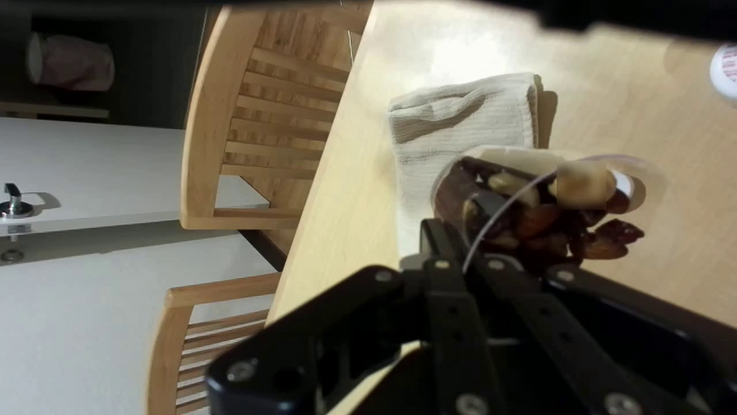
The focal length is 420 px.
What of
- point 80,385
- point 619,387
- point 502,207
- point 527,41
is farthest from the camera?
point 80,385

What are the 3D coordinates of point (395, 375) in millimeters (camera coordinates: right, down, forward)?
(5, 35, 88)

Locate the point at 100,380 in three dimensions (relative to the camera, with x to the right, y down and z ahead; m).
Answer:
(-0.730, 0.463, 1.139)

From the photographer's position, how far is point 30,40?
3.07 metres

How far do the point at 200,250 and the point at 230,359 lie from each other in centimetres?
193.4

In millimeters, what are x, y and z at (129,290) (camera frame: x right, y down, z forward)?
(-851, 289, 1489)

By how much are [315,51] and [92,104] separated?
2.66 meters

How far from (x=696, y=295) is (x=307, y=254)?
53.9 cm

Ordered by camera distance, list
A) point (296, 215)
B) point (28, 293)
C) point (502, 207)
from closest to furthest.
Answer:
point (502, 207)
point (296, 215)
point (28, 293)

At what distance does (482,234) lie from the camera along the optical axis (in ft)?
0.49

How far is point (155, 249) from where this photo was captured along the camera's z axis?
5.746ft

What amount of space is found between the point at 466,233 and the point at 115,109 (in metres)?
4.02

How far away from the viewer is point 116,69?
339.0cm

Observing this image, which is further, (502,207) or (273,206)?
(273,206)

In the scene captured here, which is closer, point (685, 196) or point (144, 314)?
point (685, 196)

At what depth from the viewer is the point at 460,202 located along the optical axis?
17.0 centimetres

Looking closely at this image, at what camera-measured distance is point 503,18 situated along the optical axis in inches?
18.97

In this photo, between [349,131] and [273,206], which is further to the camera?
[273,206]

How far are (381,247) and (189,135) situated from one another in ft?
1.34

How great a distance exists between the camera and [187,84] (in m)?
2.66

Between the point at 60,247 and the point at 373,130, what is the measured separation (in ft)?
4.87

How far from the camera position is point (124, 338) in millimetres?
1289

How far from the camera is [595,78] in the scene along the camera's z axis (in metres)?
0.42
